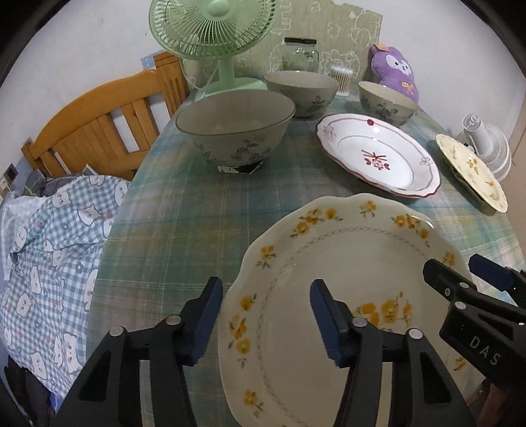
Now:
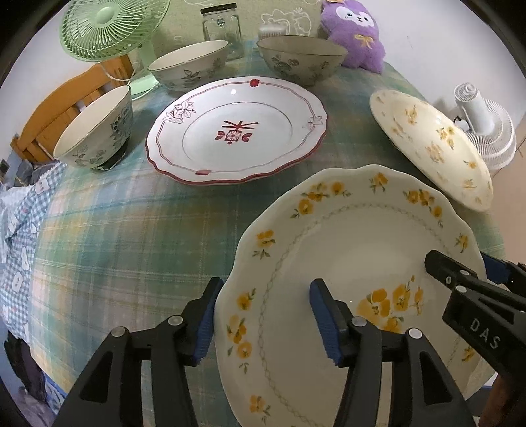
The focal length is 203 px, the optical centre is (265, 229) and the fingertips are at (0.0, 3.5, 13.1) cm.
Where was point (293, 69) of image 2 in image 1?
[391, 115]
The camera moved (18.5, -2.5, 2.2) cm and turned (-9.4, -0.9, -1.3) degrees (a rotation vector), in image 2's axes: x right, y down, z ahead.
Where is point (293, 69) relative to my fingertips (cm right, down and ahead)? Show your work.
Same point in image 1: (391, 115)
Lens distortion: too large to triangulate
Depth ≈ 19.0 cm
Right of the camera ≈ 3.4 cm
Down from the camera ≈ -19.8 cm
From the fingertips = (right, down, depth) - fingertips = (3.4, -19.8, 19.0) - (0.0, 3.5, 13.1) = (3.4, -23.3, 5.9) cm
If I closed now, would that point be between the fingertips? no
